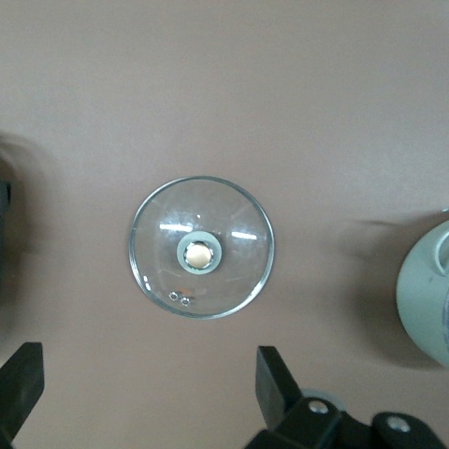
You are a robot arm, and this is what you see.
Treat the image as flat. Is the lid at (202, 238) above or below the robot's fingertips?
In the image, the lid at (202, 238) is above the robot's fingertips.
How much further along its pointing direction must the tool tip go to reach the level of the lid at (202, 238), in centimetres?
40.6 centimetres ahead.
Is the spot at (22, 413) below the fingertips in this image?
Yes.
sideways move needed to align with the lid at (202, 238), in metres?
Roughly 0.055 metres to the right for the lid at (202, 238).
